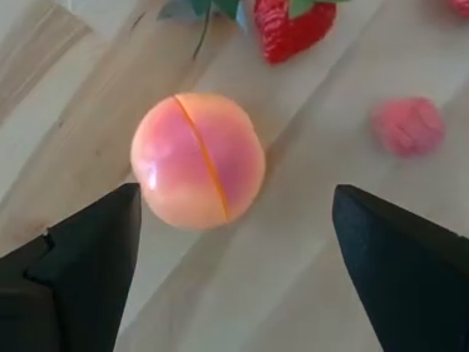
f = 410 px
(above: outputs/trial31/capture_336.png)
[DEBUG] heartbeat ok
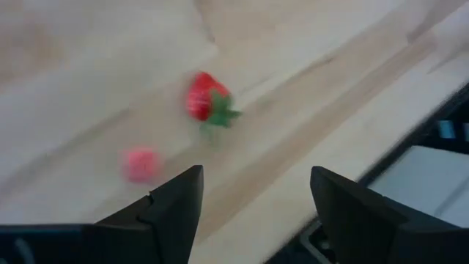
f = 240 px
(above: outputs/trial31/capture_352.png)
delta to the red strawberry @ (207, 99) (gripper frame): 34 millimetres left, 16 millimetres up, 96 millimetres forward.
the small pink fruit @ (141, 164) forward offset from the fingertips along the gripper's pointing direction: 68 millimetres.
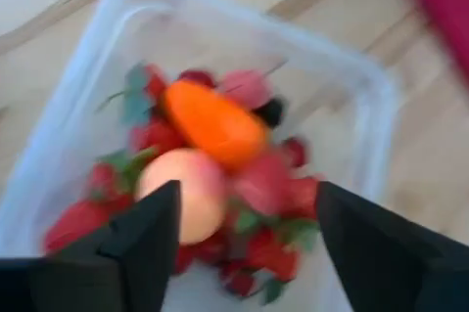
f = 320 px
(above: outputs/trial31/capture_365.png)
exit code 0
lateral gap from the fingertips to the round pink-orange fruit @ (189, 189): 30 millimetres left.
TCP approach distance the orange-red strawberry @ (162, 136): 105 millimetres.
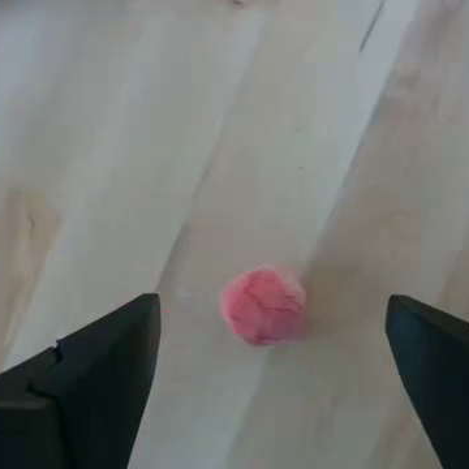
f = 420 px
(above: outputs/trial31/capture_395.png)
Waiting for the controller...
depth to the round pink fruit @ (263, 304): 139 millimetres.
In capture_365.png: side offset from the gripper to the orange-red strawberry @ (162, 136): 50 millimetres left.
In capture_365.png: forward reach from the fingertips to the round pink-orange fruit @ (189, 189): 76 millimetres.
